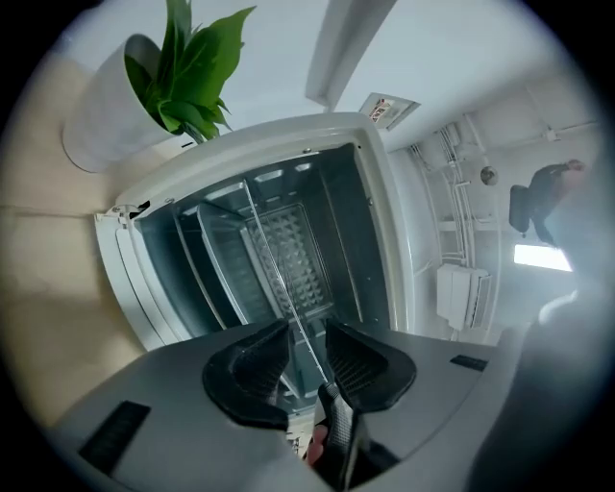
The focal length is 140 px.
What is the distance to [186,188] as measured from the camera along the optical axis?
0.091 meters

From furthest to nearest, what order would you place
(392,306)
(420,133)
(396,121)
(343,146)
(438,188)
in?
(438,188) > (420,133) > (396,121) > (392,306) > (343,146)

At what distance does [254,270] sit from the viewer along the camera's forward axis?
1.070 ft

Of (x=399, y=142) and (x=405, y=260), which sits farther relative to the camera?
(x=399, y=142)

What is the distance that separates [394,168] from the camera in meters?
1.698

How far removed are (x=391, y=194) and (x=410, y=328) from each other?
0.163 metres

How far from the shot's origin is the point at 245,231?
0.316 meters

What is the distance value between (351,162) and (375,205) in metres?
0.048

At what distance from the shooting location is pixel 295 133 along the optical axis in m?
0.095

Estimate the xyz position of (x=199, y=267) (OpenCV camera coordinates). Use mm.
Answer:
(-140, 30, 159)

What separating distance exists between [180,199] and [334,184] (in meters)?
0.162

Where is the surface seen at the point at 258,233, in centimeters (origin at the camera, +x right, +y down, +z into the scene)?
(-12.1, -2.7, 33.6)

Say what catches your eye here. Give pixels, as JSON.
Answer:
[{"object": "potted plant", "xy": [182, 77]}]

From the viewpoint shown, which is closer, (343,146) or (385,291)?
(343,146)

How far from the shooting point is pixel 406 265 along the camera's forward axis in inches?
5.06

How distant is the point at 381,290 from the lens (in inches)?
6.01

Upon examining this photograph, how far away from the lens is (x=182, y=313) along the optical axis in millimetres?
111

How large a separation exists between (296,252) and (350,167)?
263mm
